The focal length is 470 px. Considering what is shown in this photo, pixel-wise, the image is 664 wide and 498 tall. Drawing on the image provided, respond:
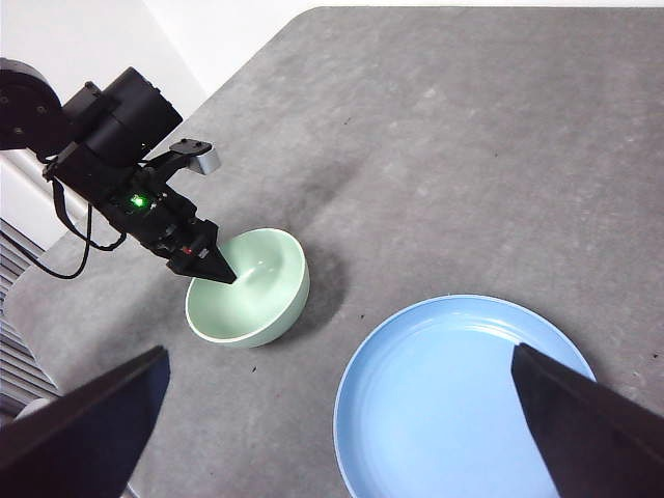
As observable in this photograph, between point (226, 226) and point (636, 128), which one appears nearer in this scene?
point (636, 128)

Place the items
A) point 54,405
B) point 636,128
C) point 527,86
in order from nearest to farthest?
1. point 54,405
2. point 636,128
3. point 527,86

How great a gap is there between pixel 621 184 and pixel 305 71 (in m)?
0.560

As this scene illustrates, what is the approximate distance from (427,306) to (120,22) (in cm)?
129.1

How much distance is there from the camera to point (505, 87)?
602 millimetres

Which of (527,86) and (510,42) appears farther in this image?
(510,42)

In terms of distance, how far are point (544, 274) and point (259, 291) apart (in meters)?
0.298

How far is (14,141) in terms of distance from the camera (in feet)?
1.143

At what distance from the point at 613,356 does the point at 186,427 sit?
1.267 ft

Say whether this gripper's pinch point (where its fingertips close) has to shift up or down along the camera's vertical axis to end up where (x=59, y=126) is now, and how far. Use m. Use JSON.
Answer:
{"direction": "up", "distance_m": 0.123}

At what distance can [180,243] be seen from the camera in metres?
0.453

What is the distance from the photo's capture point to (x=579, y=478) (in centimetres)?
9.4

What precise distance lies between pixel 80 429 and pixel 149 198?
363 millimetres

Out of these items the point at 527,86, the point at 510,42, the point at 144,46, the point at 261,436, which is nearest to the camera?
the point at 261,436

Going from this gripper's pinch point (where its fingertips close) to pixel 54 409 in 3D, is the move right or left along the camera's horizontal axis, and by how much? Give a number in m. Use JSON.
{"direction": "left", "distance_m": 0.055}

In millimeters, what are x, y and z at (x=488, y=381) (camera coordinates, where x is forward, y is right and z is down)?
(382, 120, 109)

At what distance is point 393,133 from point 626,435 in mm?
581

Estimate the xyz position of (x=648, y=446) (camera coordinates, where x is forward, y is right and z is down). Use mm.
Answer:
(74, 49, 32)

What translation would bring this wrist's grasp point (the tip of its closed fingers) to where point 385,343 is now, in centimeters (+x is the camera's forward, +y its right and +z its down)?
(29.3, 3.9, 5.6)

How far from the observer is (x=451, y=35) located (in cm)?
72.6

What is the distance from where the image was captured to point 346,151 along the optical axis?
2.109ft

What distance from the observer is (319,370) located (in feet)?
1.458

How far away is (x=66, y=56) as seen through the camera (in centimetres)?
123.3

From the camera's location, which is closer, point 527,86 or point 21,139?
point 21,139

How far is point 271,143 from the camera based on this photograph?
71.9cm

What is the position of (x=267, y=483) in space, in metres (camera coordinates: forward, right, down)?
(0.399, -0.062, 0.201)

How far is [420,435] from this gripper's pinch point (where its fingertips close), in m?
0.285
